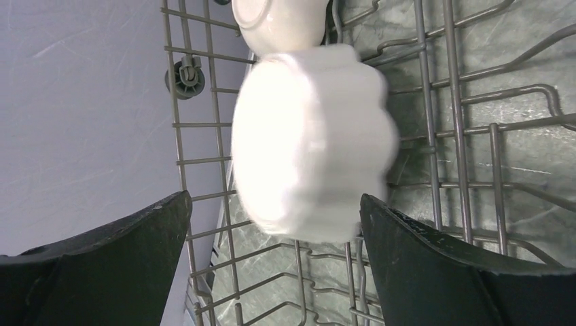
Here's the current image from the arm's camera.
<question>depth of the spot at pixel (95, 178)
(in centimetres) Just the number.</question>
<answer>32.3</answer>
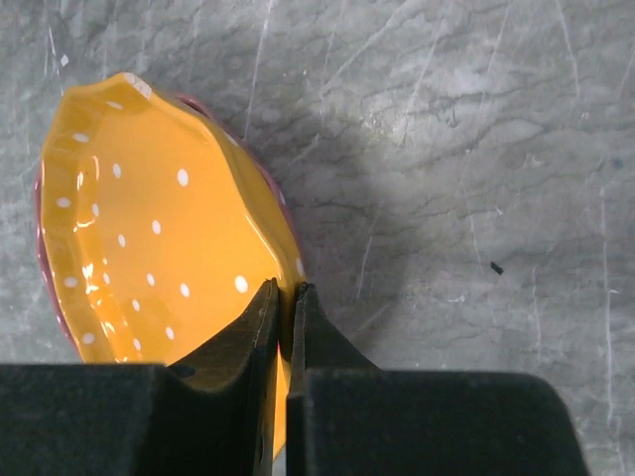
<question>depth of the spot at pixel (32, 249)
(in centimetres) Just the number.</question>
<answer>31.6</answer>
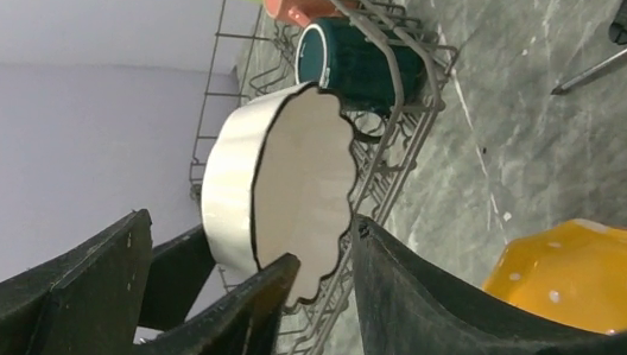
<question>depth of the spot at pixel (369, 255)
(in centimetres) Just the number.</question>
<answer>11.8</answer>
